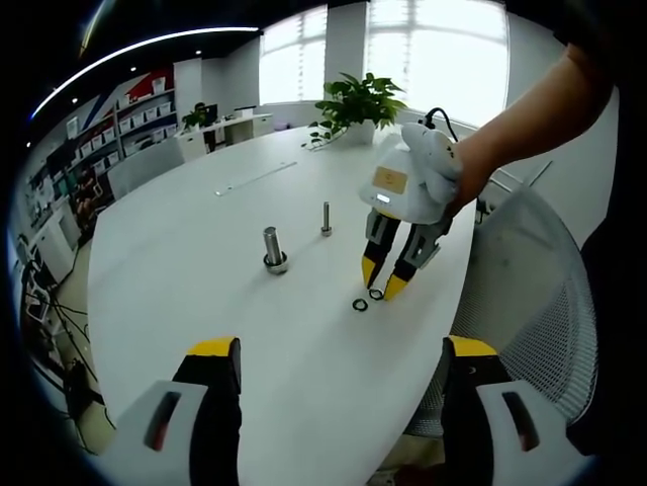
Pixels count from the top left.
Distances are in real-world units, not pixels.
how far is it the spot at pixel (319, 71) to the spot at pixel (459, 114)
Approx. 2.25 m.

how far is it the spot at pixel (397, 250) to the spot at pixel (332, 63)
Approx. 3.46 m.

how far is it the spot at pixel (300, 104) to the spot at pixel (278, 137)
Approx. 2.68 m.

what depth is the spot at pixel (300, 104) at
Approx. 3.05 m.

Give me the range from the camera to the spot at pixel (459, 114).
Approx. 1.87 m.

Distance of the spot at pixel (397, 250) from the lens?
Approx. 0.34 m.

